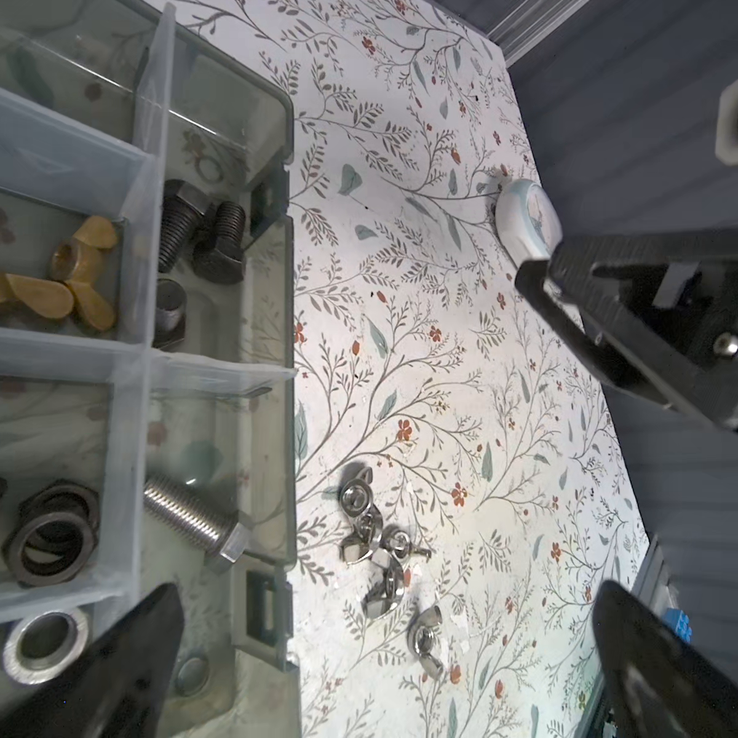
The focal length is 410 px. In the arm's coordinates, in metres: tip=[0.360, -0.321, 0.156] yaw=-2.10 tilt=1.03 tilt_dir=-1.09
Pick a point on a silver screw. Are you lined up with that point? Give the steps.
Silver screw: at (192, 517)
Spot straight below the gripper: (180, 570)
Error right in the picture: about -0.004 m
Error up in the picture: about 0.021 m
Picture right, in the arm's axes = (cos(yaw), sin(yaw)) = (cos(-2.10), sin(-2.10)) = (-0.505, -0.863)
Picture up, in the arm's axes = (-sin(yaw), cos(yaw)) = (0.863, -0.505)
Move = error right * picture right + error up * picture up = -0.004 * (-0.505, -0.863) + 0.021 * (0.863, -0.505) = (0.020, -0.007) m
Target = tip + move = (0.360, -0.321) + (0.020, -0.007) = (0.380, -0.328) m
Length of the move = sqrt(0.020^2 + (-0.007)^2) = 0.021 m
Lined up (within 0.02 m)? 0.021 >= 0.02, so no
